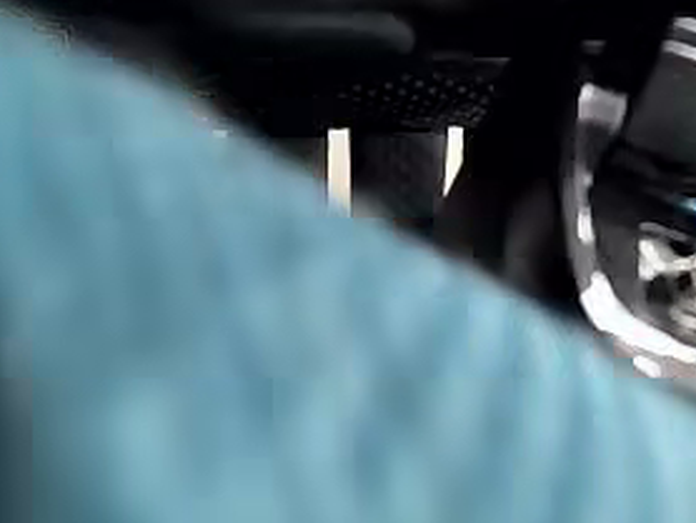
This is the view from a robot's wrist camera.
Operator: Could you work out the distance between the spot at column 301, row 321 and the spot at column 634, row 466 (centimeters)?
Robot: 3 centimeters
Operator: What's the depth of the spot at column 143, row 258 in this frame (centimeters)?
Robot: 6 centimeters
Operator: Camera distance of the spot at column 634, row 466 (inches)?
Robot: 3 inches
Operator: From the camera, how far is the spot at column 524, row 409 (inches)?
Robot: 3 inches
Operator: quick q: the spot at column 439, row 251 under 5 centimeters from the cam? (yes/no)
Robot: no
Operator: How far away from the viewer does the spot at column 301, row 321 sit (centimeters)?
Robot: 7 centimeters
